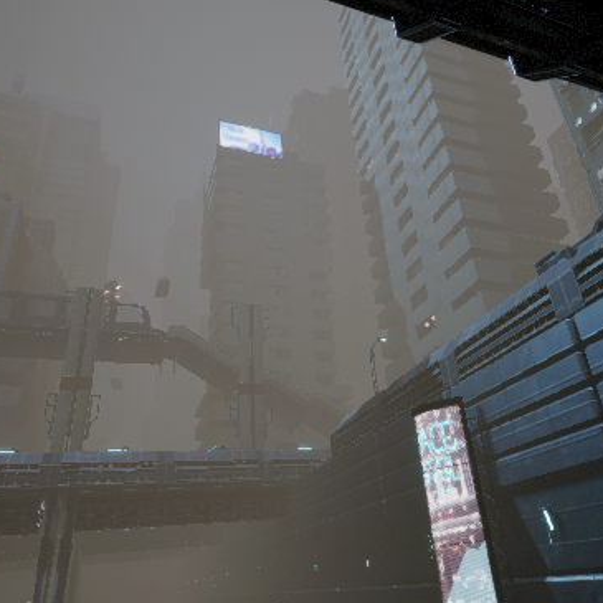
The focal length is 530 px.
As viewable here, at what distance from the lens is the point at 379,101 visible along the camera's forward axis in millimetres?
62269

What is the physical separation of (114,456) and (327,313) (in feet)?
143

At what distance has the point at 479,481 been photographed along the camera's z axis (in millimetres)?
15863

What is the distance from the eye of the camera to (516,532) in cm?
1486

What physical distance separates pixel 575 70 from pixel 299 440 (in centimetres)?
5935

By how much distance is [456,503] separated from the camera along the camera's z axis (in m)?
17.7

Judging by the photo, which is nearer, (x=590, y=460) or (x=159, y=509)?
(x=590, y=460)

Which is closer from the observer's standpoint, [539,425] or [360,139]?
[539,425]

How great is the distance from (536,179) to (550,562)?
141ft

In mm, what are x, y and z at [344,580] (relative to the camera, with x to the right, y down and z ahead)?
(2195, 13317, 25524)

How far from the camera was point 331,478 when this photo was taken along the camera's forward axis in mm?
28280

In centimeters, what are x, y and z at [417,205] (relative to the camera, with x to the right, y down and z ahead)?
(1145, -936, 5031)

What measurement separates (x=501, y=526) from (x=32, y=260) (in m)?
75.0

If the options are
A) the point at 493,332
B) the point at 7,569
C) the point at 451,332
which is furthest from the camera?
the point at 7,569

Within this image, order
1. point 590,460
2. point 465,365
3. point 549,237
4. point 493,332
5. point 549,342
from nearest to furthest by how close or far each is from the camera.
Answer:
1. point 590,460
2. point 549,342
3. point 493,332
4. point 465,365
5. point 549,237

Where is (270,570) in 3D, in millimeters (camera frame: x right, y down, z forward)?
(-1924, 18361, 36964)

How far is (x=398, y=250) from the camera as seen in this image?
53071mm

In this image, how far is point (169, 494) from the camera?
3178 centimetres

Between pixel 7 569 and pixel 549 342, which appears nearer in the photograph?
pixel 549 342

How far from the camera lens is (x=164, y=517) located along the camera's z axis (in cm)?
3157

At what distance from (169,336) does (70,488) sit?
69.3ft

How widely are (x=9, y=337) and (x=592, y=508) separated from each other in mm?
45697

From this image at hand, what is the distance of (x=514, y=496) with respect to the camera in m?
15.0
